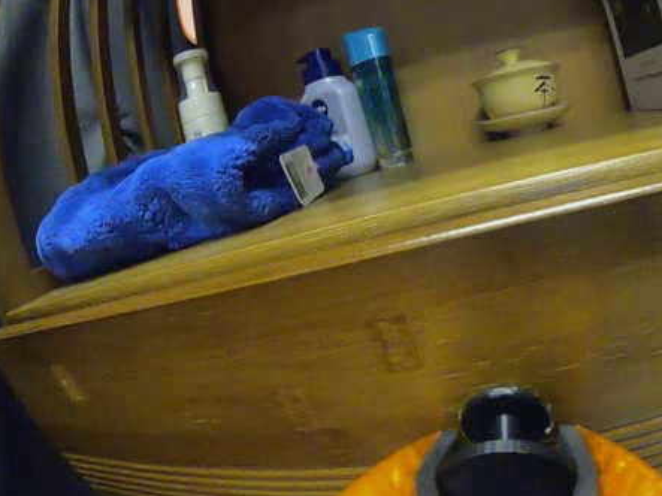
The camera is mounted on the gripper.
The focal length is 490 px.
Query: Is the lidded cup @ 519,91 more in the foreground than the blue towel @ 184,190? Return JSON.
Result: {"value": false}
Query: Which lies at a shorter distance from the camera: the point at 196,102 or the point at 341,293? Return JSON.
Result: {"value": "point at 341,293"}
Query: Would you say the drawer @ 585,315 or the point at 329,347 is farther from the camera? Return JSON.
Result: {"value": "point at 329,347"}
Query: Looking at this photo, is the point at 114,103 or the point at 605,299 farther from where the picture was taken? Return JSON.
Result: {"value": "point at 114,103"}
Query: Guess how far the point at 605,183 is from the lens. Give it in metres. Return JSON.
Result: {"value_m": 0.136}
